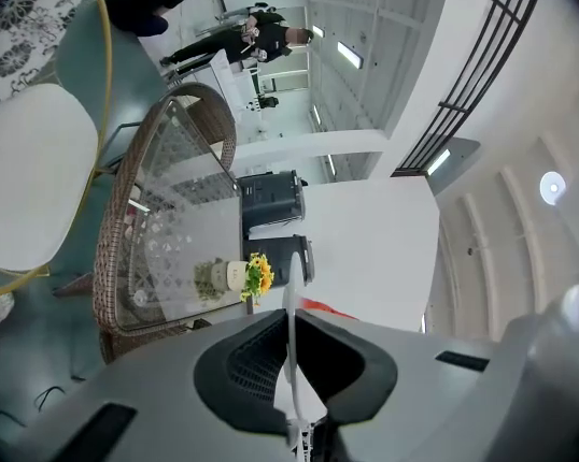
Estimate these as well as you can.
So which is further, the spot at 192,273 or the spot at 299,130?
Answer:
spot at 299,130
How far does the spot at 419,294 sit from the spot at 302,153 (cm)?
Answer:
277
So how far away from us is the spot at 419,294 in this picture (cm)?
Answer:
209
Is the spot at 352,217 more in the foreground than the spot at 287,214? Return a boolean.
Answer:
False
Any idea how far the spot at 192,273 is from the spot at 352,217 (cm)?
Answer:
247
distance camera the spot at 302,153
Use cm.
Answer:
197
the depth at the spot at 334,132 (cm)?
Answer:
190
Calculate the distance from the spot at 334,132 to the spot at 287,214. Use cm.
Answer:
124
